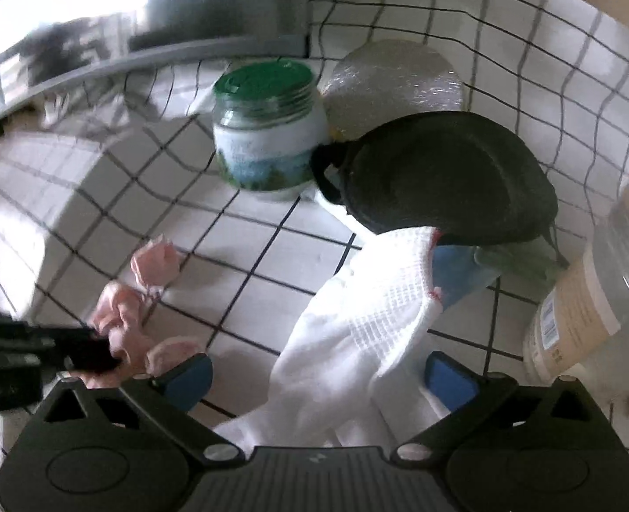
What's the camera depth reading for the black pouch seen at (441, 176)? 17.7 centimetres
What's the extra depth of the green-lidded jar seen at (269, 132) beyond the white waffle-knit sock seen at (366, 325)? 4.6 centimetres
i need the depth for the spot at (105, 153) 22.4 centimetres
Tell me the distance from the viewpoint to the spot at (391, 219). 16.4 centimetres
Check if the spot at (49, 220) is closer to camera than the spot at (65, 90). Yep
